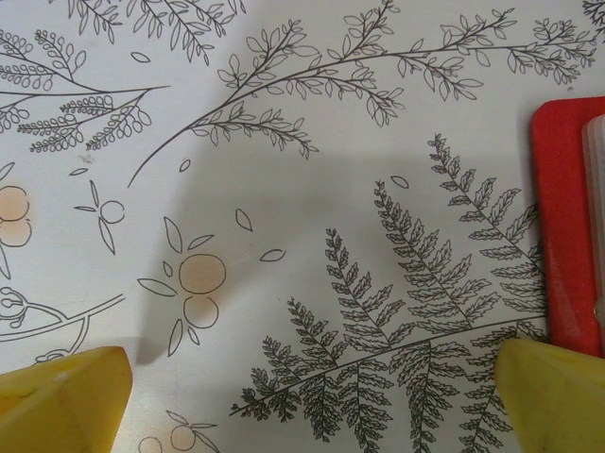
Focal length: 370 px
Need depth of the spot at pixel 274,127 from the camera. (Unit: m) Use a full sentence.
From where the picture was taken, the spot at pixel 274,127 is about 0.100 metres away.

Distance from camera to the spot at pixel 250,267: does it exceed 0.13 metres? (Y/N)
N

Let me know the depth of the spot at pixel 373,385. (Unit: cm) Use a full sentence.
The spot at pixel 373,385 has a depth from the camera of 9.5 centimetres.

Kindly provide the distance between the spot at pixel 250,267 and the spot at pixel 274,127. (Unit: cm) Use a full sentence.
The segment joining the spot at pixel 250,267 and the spot at pixel 274,127 has a length of 3.8 centimetres.

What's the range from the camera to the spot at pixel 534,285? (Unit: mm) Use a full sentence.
In this image, the depth of the spot at pixel 534,285 is roughly 95 millimetres.

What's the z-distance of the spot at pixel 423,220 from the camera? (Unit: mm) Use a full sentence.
Looking through the camera, the spot at pixel 423,220 is about 97 millimetres away.

